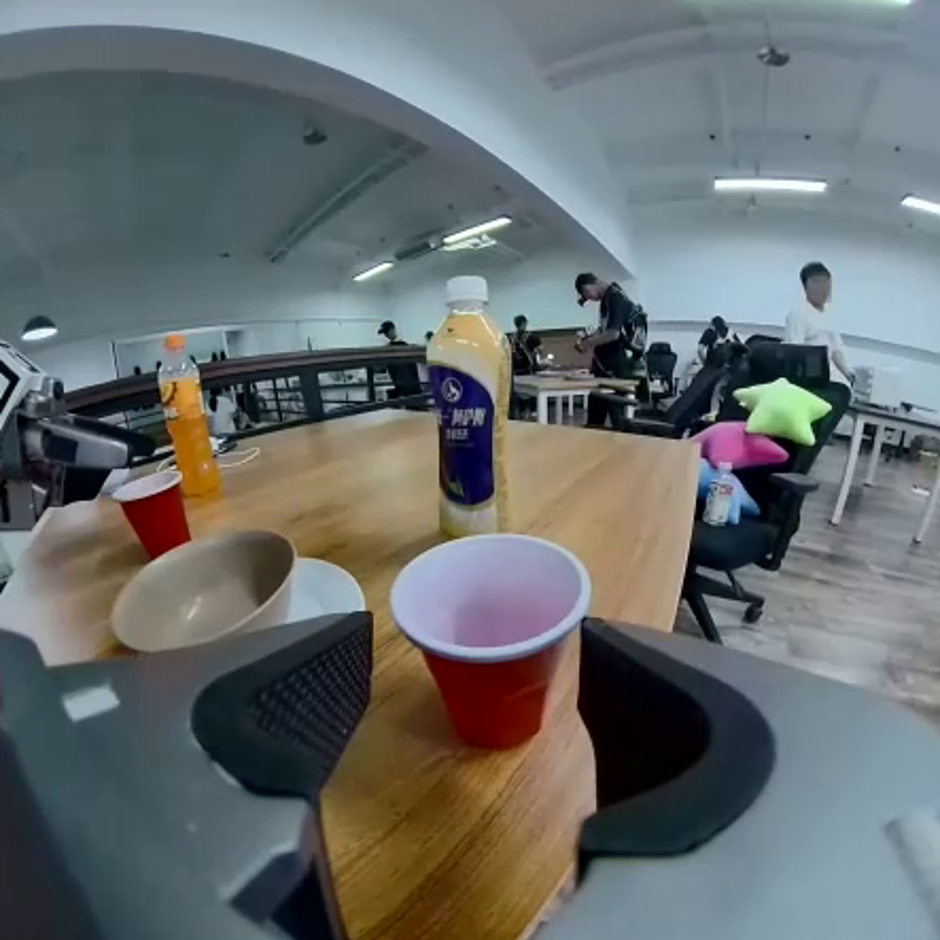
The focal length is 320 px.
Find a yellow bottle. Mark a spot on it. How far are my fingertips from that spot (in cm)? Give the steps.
Where the fingertips would meet: at (451, 619), depth ≈ 10.7 cm
Yellow bottle: at (467, 436), depth ≈ 23.5 cm
Ahead = object depth - fingertip depth = 23.5 - 10.7 = 12.8 cm
Right of the fingertips ≈ 0.5 cm
Down from the fingertips ≈ -7.7 cm
Straight-line distance = √(ahead² + right² + down²) = √(12.8² + 0.5² + (-7.7)²) = 14.9 cm
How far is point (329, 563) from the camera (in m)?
0.26
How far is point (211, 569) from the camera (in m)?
0.19
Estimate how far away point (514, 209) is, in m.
4.05
